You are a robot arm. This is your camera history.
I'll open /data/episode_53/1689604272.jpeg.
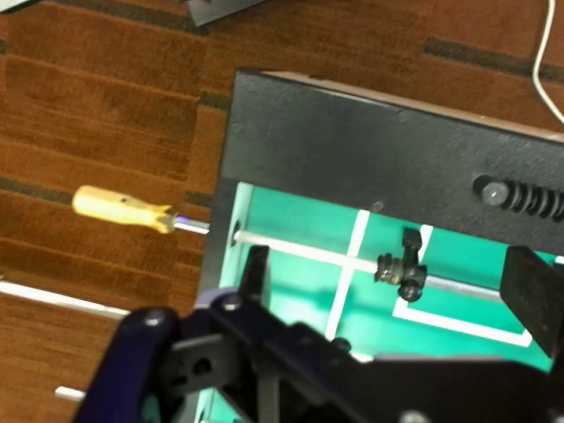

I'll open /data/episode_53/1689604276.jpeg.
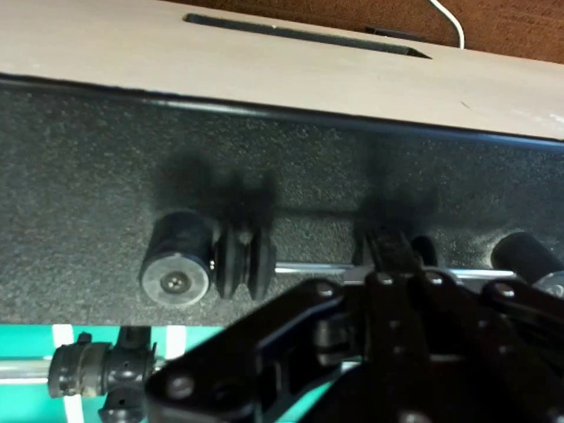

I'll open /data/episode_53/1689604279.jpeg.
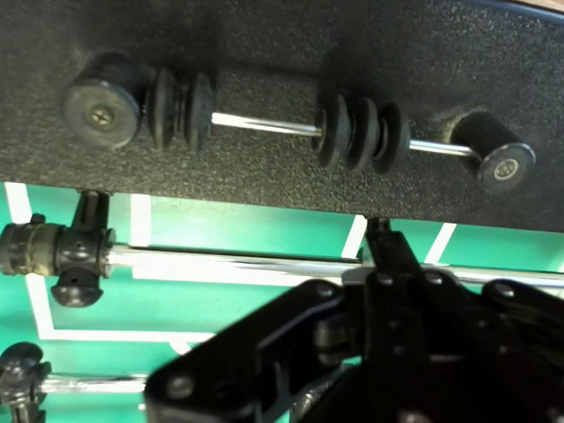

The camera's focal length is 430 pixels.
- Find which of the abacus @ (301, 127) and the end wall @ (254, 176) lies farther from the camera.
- the end wall
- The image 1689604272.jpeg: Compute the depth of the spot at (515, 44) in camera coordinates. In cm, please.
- 113 centimetres
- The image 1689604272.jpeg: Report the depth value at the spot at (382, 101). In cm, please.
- 43 centimetres
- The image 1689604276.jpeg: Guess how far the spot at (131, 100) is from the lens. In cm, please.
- 16 centimetres
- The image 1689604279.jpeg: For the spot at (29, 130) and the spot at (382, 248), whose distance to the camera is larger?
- the spot at (29, 130)
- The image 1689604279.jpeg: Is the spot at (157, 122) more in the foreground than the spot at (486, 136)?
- yes
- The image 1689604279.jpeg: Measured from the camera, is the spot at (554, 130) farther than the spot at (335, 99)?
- yes
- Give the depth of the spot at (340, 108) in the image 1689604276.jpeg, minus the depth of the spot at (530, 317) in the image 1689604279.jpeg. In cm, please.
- 7 centimetres
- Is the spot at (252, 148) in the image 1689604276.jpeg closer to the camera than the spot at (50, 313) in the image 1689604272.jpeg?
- yes
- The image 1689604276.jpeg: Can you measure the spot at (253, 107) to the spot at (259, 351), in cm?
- 10 centimetres
